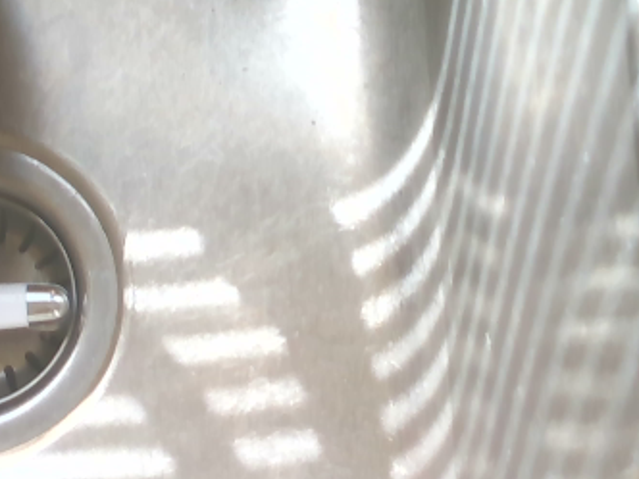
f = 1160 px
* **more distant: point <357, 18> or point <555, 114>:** point <357, 18>
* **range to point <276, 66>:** 421 millimeters
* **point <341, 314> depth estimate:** 412 millimeters
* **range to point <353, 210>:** 416 millimeters
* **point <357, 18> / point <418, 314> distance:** 109 millimeters
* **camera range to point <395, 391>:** 410 millimeters
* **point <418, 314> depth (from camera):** 413 millimeters
